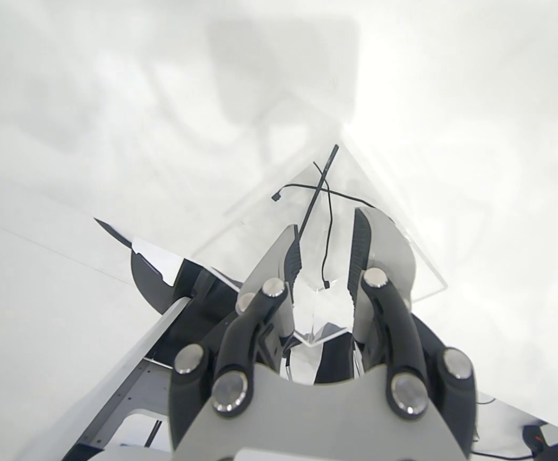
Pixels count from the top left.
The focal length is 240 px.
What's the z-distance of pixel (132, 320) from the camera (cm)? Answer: around 152.9 centimetres
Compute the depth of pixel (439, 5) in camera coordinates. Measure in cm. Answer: around 8.3 centimetres
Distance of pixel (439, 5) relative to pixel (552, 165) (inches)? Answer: around 3.9 inches
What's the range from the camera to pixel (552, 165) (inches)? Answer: around 3.9 inches
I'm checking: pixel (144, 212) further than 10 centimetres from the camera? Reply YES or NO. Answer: YES
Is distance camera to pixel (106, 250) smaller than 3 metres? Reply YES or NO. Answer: YES
